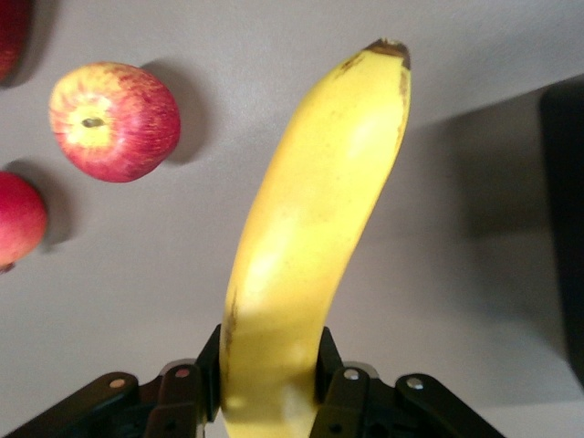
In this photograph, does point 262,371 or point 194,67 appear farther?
point 194,67

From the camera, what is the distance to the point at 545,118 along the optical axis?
0.218m

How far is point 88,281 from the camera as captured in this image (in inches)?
13.39

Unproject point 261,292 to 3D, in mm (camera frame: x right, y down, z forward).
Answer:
(-10, 22, 111)

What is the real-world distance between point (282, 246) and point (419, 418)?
0.062 m

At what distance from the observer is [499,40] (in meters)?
0.209

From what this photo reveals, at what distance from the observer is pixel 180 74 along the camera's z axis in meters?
0.251

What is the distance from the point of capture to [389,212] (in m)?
0.260

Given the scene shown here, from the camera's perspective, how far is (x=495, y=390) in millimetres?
301

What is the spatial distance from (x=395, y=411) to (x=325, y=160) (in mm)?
77

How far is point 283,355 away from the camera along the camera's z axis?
11.7cm

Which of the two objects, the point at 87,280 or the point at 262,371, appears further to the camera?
the point at 87,280

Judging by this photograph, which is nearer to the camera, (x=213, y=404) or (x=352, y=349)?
(x=213, y=404)

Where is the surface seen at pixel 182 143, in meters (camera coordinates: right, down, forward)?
(-0.086, -0.061, 0.270)

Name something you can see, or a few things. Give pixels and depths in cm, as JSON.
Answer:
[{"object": "banana", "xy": [310, 229], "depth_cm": 10.4}]

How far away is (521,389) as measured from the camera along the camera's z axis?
0.296m

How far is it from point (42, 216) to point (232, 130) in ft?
0.600

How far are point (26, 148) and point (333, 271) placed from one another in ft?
1.026
